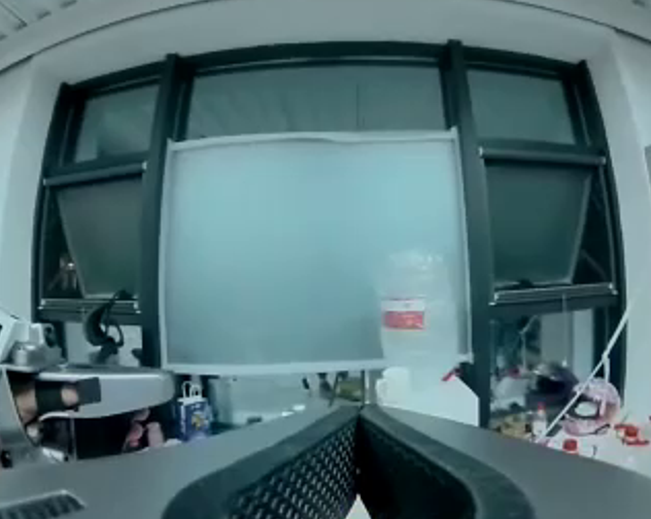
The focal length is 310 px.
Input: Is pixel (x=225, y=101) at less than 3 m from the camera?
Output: Yes
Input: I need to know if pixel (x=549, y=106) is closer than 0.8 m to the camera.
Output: No
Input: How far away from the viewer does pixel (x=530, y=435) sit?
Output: 1.14 m
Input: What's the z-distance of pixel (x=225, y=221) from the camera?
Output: 1.57 m
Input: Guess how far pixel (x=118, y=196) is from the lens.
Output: 1.67 m
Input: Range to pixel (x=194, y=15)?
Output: 1.33 m
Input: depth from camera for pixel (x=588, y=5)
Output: 1.08 m
